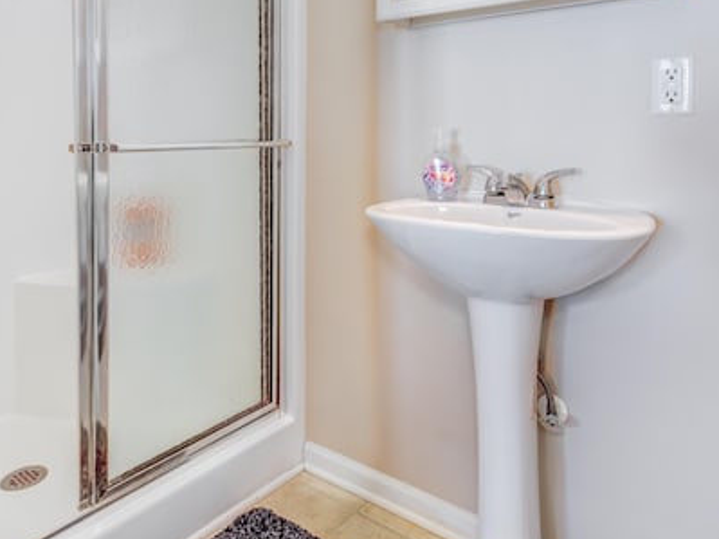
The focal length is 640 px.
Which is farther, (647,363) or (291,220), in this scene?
(291,220)

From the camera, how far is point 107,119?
4.62 ft

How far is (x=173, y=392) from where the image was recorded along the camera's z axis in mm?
1684

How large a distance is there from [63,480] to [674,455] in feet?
5.04

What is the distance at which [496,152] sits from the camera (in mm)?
1577

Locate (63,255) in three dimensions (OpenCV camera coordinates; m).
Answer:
(-1.08, -0.05, 2.29)

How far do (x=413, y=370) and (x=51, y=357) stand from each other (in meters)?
1.26

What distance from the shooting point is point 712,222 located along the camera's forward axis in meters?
1.29

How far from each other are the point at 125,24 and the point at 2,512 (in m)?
1.25

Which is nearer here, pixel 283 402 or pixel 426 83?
pixel 426 83

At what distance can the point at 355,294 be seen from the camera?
1.90 metres

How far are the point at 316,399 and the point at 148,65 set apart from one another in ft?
3.63

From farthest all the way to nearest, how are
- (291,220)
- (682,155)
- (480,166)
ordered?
(291,220), (480,166), (682,155)

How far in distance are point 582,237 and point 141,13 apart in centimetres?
110

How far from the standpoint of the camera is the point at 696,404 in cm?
134

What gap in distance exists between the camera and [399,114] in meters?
1.75

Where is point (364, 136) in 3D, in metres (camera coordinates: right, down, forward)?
(0.01, -0.38, 1.82)

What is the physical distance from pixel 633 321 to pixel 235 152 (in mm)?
1082

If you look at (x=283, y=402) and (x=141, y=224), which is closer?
(x=141, y=224)

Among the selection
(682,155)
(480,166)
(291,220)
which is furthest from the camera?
(291,220)

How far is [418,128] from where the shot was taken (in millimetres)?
1713

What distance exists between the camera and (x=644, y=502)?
1432mm

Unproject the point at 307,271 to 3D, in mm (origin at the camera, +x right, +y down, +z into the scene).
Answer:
(-163, 4, 1958)
